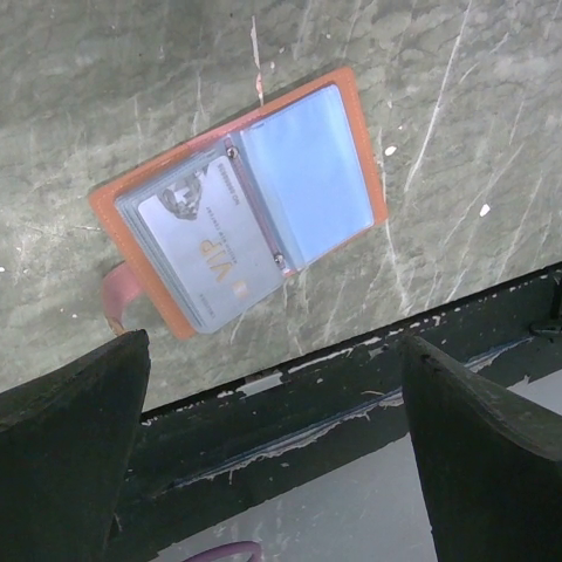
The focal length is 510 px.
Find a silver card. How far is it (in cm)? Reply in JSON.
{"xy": [197, 216], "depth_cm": 26.9}
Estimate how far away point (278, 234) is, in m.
0.302
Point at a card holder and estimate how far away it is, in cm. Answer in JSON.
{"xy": [252, 199], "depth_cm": 28.5}
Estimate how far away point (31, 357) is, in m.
0.277
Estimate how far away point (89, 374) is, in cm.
10.7
